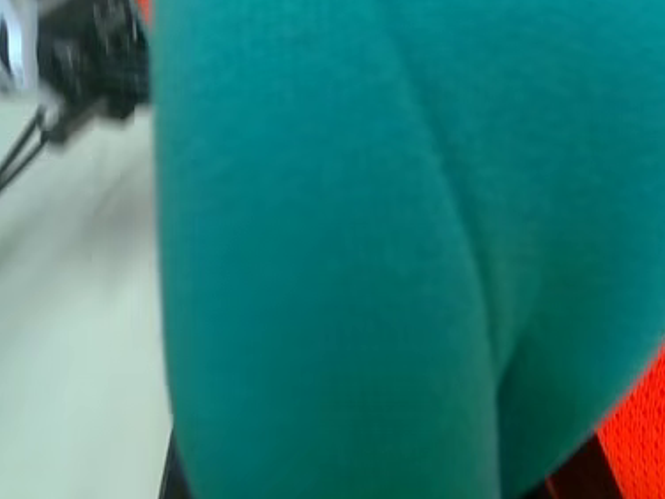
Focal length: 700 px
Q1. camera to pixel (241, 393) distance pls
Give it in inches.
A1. 2.2

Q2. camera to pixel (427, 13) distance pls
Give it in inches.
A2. 2.1

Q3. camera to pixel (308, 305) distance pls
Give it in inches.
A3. 2.1

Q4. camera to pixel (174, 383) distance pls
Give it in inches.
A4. 2.4

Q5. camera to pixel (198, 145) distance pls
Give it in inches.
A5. 2.1

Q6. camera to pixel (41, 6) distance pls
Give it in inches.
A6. 12.1

